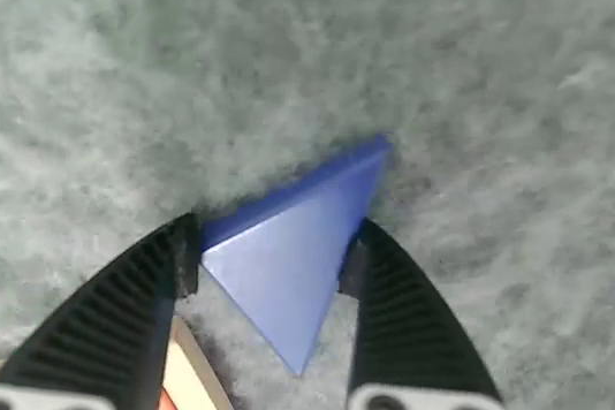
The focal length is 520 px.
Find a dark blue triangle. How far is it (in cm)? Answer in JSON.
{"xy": [287, 266], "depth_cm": 11.2}
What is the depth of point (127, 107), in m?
0.108
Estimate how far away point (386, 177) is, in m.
0.114
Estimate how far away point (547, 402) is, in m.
0.145
